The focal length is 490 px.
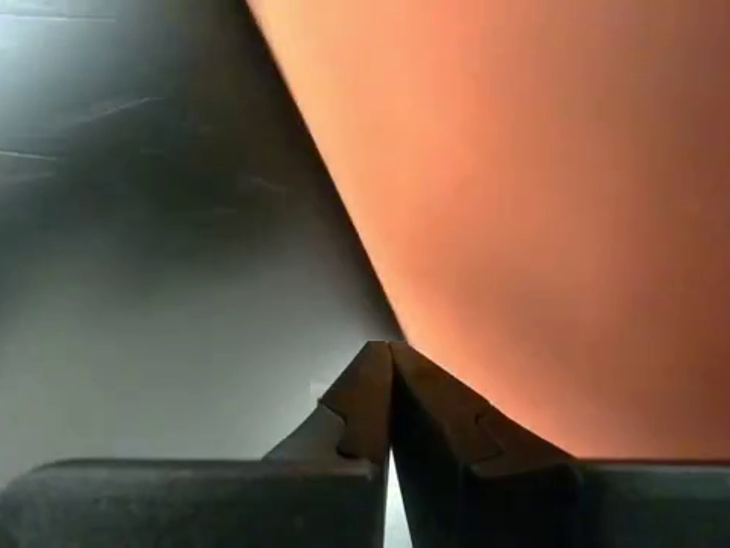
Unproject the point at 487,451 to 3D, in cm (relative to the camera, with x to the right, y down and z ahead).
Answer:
(1.5, 2.2, 6.1)

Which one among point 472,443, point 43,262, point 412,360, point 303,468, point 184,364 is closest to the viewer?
point 303,468

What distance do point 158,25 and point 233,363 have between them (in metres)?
0.095

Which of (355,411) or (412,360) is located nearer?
(355,411)

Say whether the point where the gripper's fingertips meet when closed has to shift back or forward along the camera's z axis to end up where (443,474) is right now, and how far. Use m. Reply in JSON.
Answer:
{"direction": "back", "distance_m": 0.047}

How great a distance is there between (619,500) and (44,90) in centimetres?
13.1

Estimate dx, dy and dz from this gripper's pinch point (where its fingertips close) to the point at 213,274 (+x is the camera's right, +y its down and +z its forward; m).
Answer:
(-0.047, -0.020, 0.029)

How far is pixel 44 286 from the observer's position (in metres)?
0.119

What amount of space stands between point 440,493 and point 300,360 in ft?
0.338

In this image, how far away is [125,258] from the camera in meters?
0.126

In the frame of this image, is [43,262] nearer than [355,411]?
No

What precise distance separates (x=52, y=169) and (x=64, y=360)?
0.163 feet

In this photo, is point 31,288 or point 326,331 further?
point 326,331

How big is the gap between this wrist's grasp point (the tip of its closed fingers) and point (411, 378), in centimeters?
2.6

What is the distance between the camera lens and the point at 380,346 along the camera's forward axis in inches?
3.99

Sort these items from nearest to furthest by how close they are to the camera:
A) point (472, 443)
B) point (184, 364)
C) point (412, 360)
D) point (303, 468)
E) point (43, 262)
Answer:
point (303, 468) < point (472, 443) < point (412, 360) < point (43, 262) < point (184, 364)

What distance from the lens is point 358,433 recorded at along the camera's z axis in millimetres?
65

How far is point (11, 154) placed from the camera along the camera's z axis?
108mm

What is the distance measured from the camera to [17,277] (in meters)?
0.115

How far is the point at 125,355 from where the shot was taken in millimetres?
133

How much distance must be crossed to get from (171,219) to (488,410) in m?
0.096

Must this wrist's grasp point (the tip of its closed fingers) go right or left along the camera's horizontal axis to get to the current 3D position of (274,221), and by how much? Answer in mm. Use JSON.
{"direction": "left", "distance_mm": 31}

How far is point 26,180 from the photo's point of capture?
0.365 ft

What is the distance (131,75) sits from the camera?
116 mm

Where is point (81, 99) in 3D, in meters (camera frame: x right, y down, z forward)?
(-0.067, -0.041, 0.112)

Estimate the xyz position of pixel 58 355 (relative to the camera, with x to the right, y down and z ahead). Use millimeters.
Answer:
(-81, 22, 125)

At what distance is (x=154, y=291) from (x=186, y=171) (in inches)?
1.33
